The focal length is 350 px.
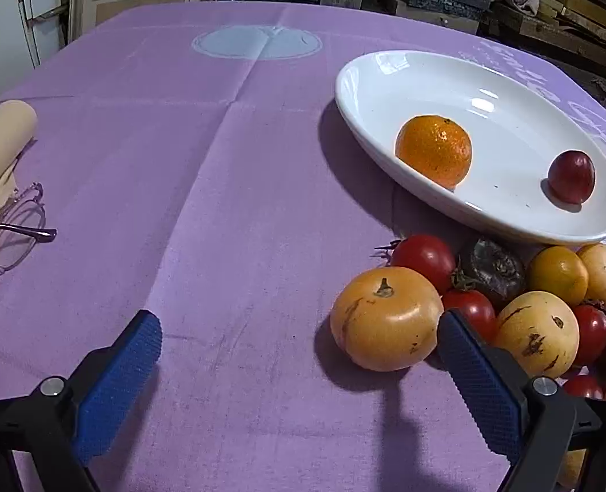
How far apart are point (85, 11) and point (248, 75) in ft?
4.173

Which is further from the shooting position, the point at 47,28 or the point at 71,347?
the point at 47,28

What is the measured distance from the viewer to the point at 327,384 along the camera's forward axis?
13.9 cm

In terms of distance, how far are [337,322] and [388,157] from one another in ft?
0.316

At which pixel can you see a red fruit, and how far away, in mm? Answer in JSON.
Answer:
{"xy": [571, 176], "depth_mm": 198}

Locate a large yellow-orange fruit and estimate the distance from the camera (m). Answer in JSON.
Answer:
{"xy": [387, 319], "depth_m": 0.120}

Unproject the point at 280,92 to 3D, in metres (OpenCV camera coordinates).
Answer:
(-0.020, -0.137, 0.293)

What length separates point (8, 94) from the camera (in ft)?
0.931

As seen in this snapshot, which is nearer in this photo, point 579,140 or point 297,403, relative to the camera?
point 297,403

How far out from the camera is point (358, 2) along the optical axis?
1098 mm

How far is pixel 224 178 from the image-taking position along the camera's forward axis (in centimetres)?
21.3

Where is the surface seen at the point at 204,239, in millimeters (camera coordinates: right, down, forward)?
(-52, -3, 181)

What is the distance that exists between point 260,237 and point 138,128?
14.7cm

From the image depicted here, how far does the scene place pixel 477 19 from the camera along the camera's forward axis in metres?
1.058

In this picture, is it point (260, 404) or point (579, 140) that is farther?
point (579, 140)

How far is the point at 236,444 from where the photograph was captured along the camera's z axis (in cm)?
11.9

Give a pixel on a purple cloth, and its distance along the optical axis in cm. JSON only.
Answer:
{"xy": [196, 179], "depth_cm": 21.0}

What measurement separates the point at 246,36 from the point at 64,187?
323 millimetres

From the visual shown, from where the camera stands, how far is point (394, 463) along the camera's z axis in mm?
118

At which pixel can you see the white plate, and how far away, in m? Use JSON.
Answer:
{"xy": [413, 76], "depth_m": 0.303}

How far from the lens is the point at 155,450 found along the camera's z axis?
0.368 feet
